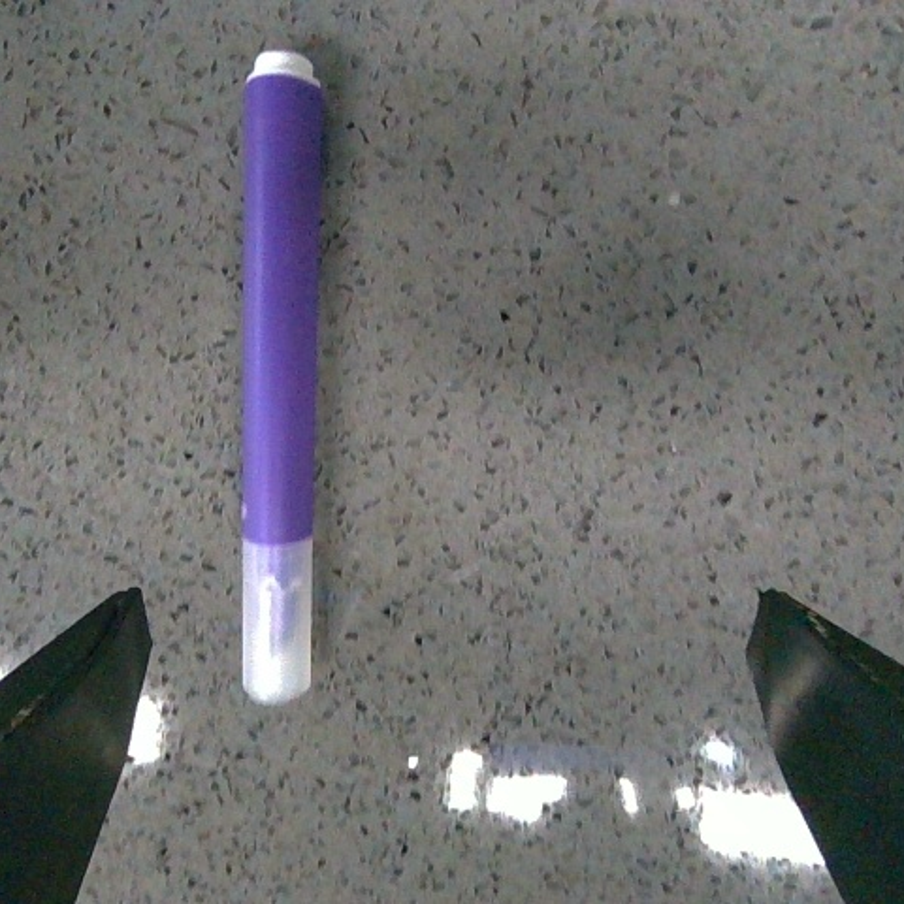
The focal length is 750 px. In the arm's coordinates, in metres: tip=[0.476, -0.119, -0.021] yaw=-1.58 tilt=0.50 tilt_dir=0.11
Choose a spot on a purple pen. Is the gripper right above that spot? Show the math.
Purple pen: pixel (283, 95)
Where the gripper would land: (427, 553)
Error right in the picture ≈ -0.031 m
Error up in the picture ≈ 0.091 m
Picture right, in the arm's axes = (cos(yaw), sin(yaw)) = (cos(-1.58), sin(-1.58)) = (-0.009, -1.000)
Picture up, in the arm's axes = (-sin(yaw), cos(yaw)) = (1.000, -0.009)
Move = error right × picture right + error up × picture up = -0.031 × (-0.009, -1.000) + 0.091 × (1.000, -0.009) = (0.091, 0.030) m
Goal = tip + move = (0.476, -0.119) + (0.091, 0.030) = (0.567, -0.089) m
Length of the move = √(0.091² + 0.030²) = 0.096 m
Lined up (within 0.02 m)? 0.096 ≥ 0.02, so no
